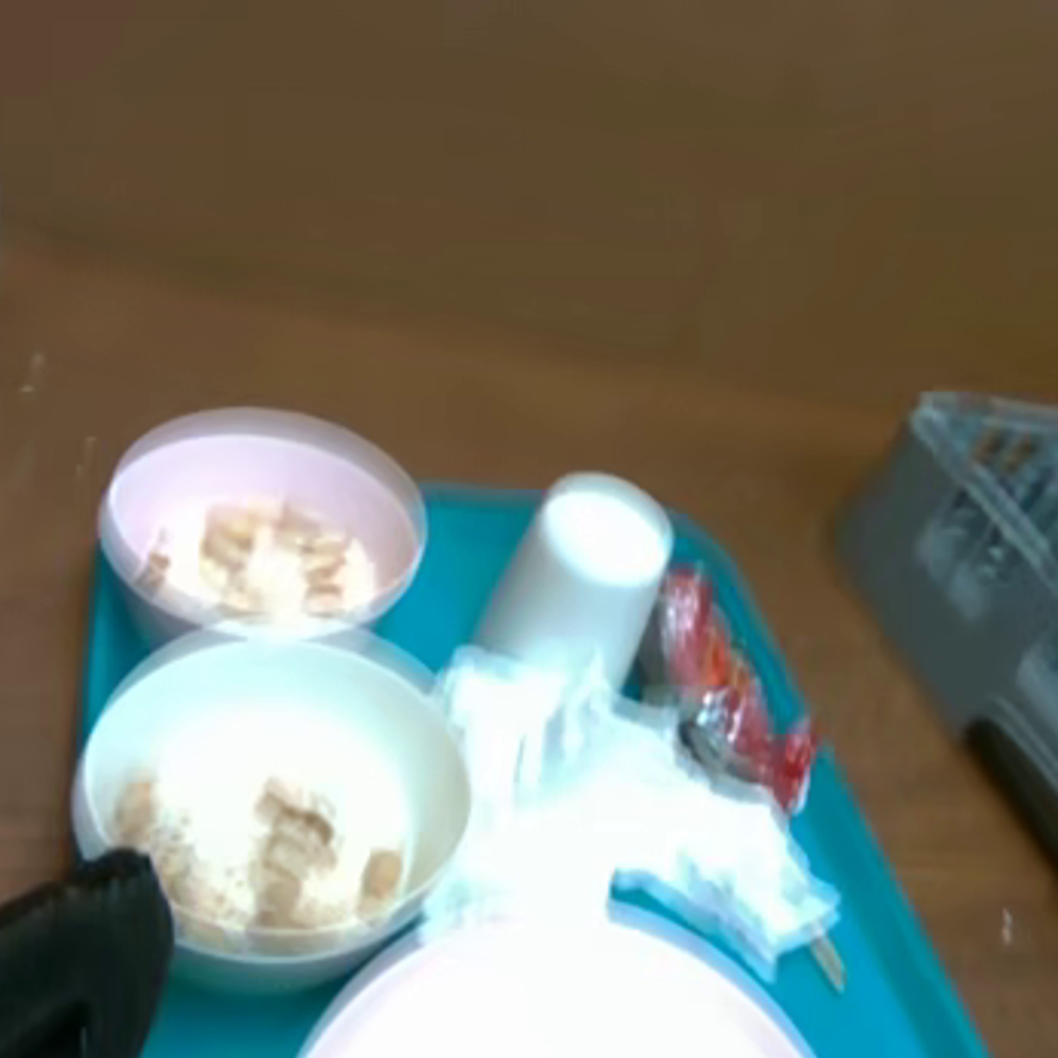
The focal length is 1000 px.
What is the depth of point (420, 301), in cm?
63.3
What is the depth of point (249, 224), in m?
0.571
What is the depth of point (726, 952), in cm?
37.9
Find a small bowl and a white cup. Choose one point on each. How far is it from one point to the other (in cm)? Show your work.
Small bowl: at (328, 698), depth ≈ 35.4 cm
White cup: at (567, 613), depth ≈ 39.6 cm
Gap in the image plane ≈ 8.7 cm
Depth gap = 39.6 - 35.4 = 4.2 cm
Distance = √(gap in the image plane² + depth gap²) = √(8.7² + 4.2²) = 9.7 cm
